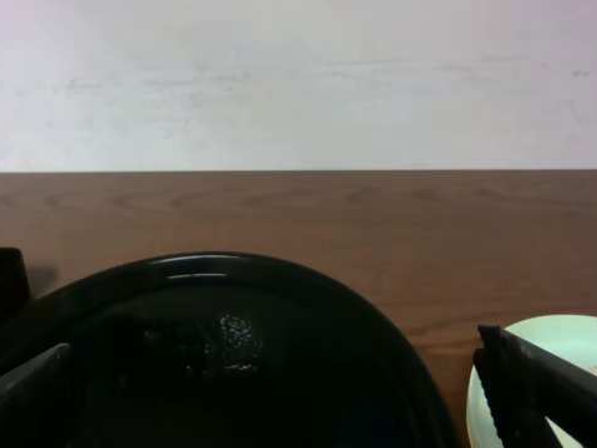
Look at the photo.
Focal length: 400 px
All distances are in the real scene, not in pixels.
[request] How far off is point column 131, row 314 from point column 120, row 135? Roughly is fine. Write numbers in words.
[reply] thirty-seven centimetres
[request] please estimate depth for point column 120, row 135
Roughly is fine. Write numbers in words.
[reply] sixty-one centimetres
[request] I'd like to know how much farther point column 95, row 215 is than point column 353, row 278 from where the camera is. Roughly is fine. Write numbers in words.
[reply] twelve centimetres
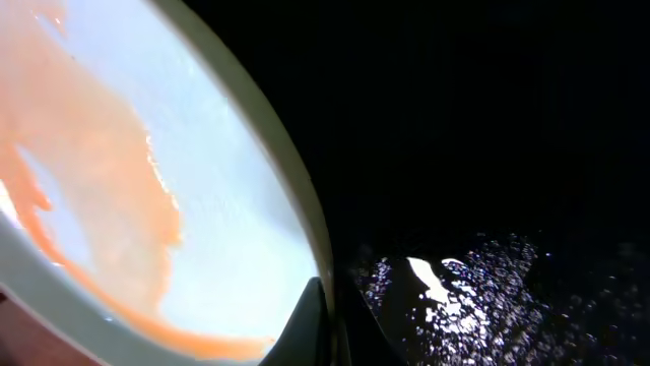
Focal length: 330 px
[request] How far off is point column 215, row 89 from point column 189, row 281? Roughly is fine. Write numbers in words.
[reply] eight centimetres
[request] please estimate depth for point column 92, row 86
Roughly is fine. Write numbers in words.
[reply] eleven centimetres
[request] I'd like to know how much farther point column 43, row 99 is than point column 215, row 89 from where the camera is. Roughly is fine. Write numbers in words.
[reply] two centimetres
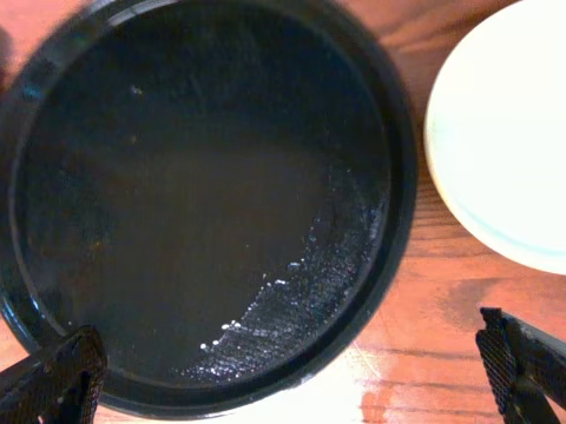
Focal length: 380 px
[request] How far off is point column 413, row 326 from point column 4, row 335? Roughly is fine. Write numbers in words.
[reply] thirty-four centimetres
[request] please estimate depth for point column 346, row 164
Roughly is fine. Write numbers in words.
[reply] twenty-nine centimetres
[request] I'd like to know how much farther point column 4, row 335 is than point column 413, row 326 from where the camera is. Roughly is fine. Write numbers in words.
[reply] five centimetres
